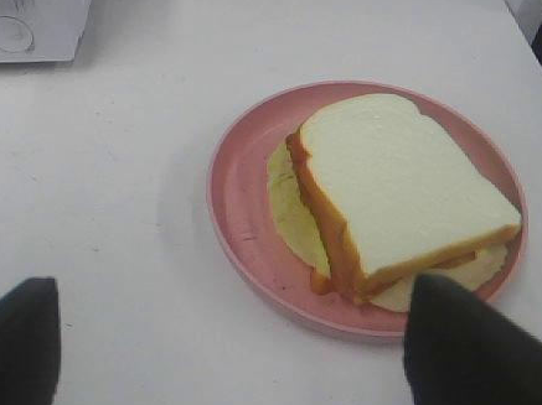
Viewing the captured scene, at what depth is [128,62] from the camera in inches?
21.17

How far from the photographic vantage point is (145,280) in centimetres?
40.8

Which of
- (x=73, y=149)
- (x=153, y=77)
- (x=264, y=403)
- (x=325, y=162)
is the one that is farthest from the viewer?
(x=153, y=77)

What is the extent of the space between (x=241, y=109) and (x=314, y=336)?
0.668 feet

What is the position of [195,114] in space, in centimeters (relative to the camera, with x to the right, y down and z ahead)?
(-6.2, -7.2, 50.2)

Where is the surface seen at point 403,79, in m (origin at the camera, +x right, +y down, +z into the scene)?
(0.114, -0.106, 0.536)

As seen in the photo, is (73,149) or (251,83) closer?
(73,149)

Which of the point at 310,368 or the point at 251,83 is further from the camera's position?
the point at 251,83

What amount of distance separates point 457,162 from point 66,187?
0.275 m

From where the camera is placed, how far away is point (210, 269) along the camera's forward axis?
0.415m

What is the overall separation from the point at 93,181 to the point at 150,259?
84 mm

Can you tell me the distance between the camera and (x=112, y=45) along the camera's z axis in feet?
1.806

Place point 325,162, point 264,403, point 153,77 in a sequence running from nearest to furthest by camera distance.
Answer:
point 264,403 → point 325,162 → point 153,77

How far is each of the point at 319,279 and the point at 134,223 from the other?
0.137 meters

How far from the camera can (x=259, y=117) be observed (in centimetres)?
46.8

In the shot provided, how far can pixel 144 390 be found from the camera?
366 millimetres

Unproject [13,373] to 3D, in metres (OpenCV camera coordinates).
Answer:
(-0.039, 0.026, 0.095)

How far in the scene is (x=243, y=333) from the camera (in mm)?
389

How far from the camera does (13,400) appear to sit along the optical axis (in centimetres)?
9.6

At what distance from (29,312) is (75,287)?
318mm

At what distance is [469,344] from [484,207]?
311 millimetres

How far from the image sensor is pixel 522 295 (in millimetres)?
415
